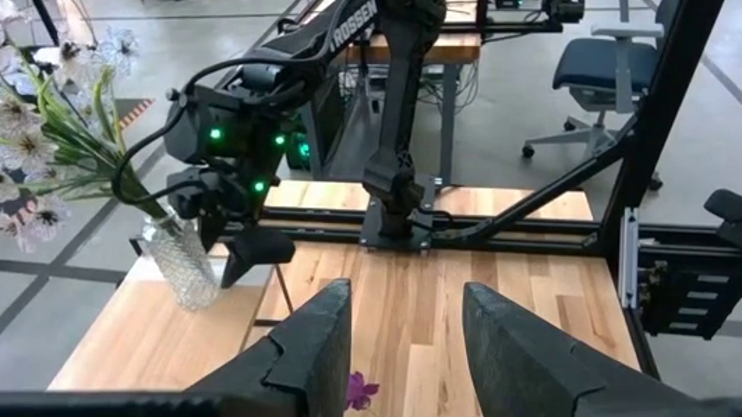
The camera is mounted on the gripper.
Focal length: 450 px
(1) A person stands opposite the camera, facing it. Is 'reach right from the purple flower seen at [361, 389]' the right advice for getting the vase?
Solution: Yes
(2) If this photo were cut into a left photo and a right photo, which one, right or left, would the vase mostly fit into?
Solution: Left
